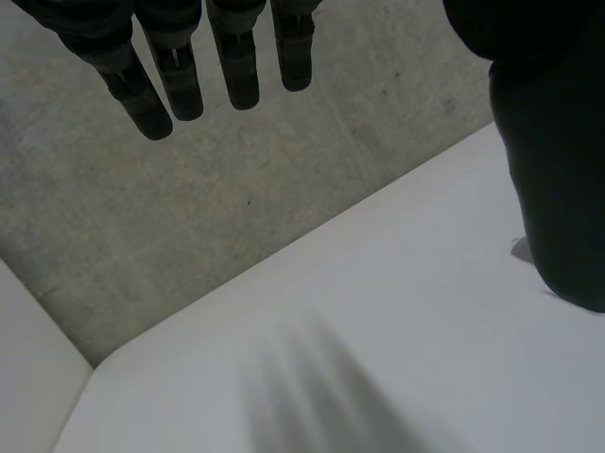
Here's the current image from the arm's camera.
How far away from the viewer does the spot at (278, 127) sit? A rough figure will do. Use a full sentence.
In camera coordinates, the spot at (278, 127) has a depth of 63 cm.
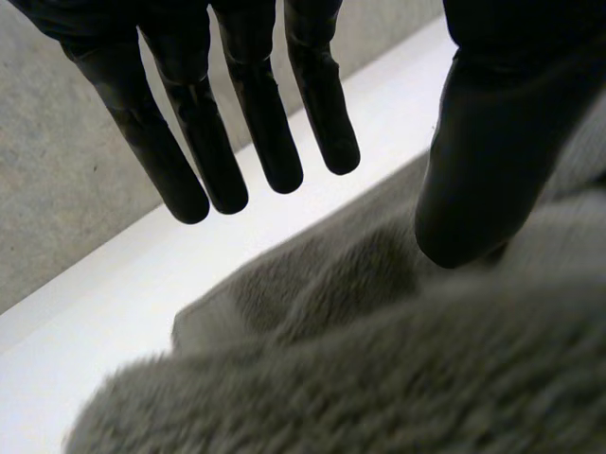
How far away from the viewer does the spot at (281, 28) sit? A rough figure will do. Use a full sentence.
In camera coordinates, the spot at (281, 28) has a depth of 64 cm.
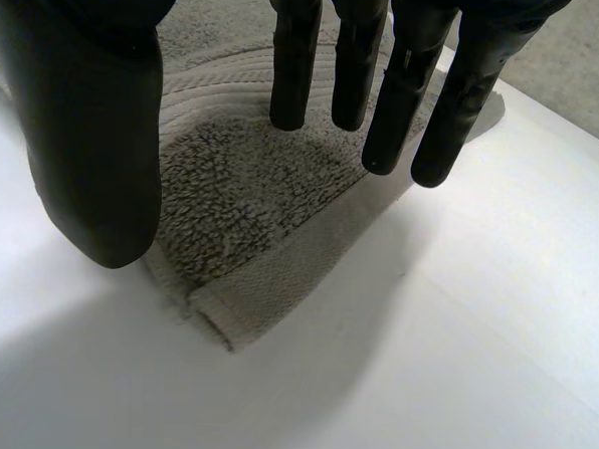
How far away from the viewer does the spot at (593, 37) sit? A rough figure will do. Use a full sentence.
In camera coordinates, the spot at (593, 37) has a depth of 52 cm.
